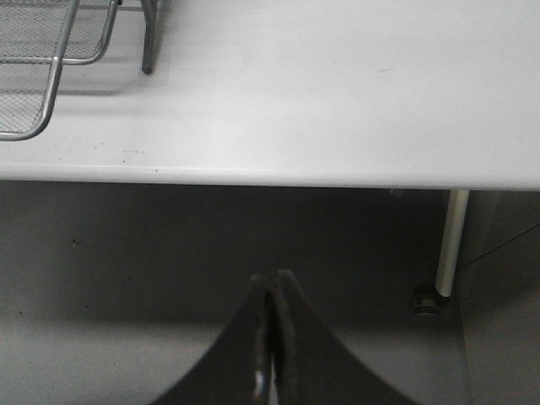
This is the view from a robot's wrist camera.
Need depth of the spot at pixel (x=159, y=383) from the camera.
1019 mm
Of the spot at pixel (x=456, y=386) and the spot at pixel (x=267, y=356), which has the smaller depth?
the spot at pixel (x=267, y=356)
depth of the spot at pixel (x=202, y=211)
1188 mm
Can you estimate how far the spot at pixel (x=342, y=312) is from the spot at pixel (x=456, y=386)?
310 mm
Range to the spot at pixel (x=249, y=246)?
1149 mm
